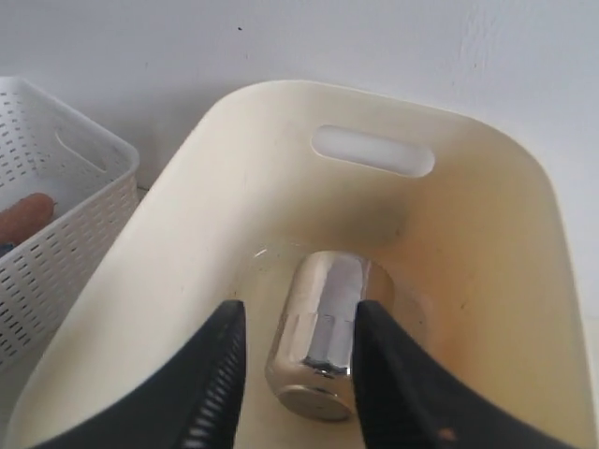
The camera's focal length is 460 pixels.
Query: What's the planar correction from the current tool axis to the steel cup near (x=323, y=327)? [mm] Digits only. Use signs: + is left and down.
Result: -14, 77
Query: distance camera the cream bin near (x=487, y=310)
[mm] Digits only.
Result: 252
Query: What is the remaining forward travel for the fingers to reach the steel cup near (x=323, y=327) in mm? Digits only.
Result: 112
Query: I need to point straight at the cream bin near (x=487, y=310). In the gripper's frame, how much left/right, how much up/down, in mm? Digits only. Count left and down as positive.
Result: -103, 67
